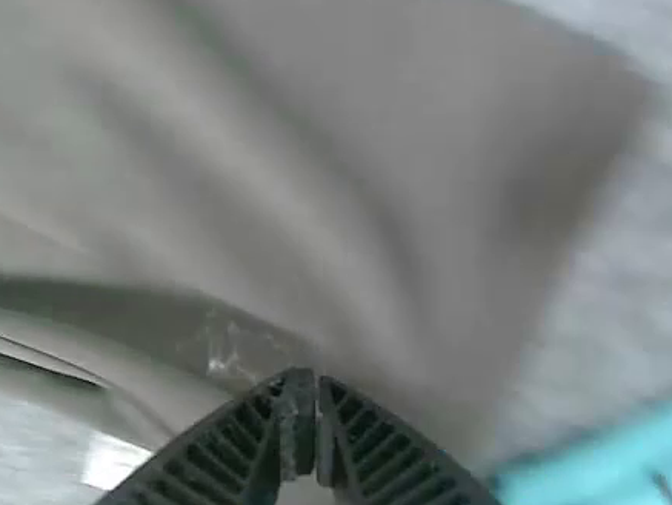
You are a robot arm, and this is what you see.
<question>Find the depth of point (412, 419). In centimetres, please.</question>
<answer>21.0 centimetres</answer>
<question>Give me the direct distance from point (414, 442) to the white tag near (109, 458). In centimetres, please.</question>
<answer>13.9 centimetres</answer>
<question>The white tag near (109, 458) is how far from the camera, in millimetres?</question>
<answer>216 millimetres</answer>
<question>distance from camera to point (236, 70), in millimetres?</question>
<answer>175 millimetres</answer>
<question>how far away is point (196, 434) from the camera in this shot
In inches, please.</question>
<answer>4.4 inches</answer>
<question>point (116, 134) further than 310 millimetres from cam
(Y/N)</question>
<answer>N</answer>
